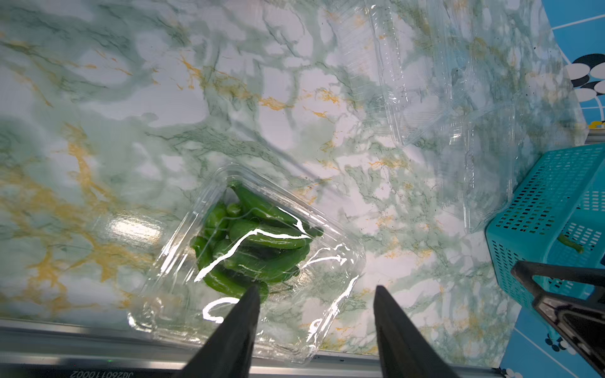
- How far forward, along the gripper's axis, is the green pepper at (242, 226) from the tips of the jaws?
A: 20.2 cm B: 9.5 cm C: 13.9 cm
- B
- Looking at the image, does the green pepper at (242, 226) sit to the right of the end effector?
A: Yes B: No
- B
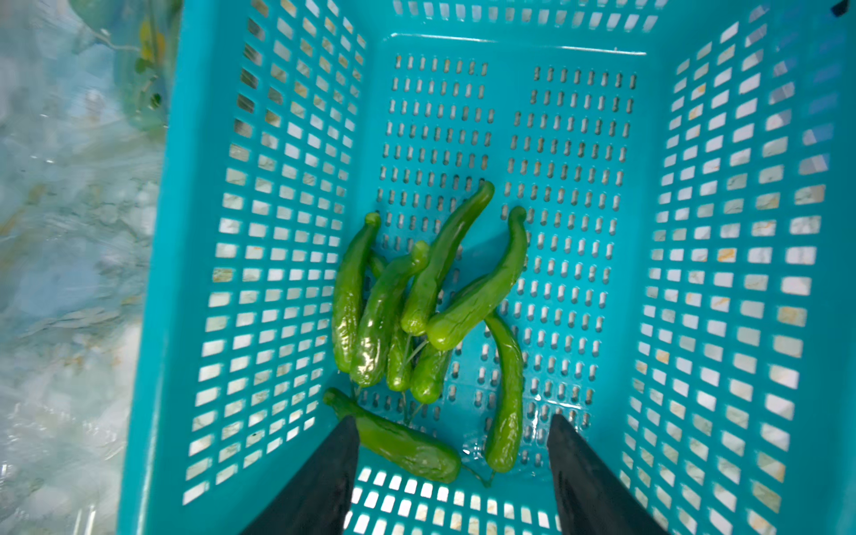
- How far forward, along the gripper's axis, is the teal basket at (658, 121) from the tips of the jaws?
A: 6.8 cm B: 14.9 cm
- B
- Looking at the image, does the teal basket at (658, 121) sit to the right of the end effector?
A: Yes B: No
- A
